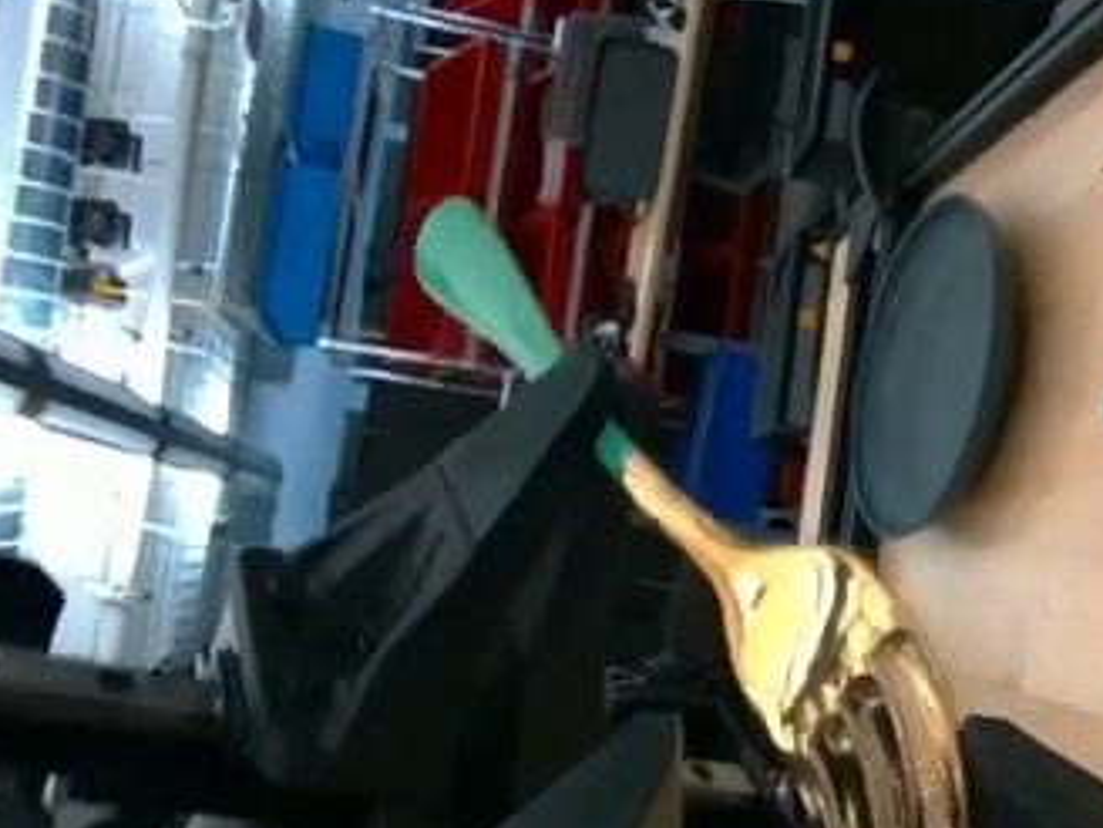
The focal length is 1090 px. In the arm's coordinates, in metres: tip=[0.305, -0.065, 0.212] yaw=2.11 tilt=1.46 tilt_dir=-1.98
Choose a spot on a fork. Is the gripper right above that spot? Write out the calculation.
Fork: pixel (822, 711)
Where the gripper would land: (874, 754)
Offset right in the image: about 0.000 m
Offset up in the image: about 0.004 m
Image right, in the arm's axes = (cos(yaw), sin(yaw)) = (cos(2.11), sin(2.11)) = (-0.513, 0.858)
Image up, in the arm's axes = (-sin(yaw), cos(yaw)) = (-0.858, -0.513)
Move = offset right * image right + offset up * image up = 0.000 * (-0.513, 0.858) + 0.004 * (-0.858, -0.513) = (-0.003, -0.002) m
New position = tip + move = (0.305, -0.065) + (-0.003, -0.002) = (0.302, -0.067) m
Distance to move = sqrt((-0.003)^2 + (-0.002)^2) = 0.004 m
Lined up (within 0.02 m)? 0.004 < 0.02, so yes
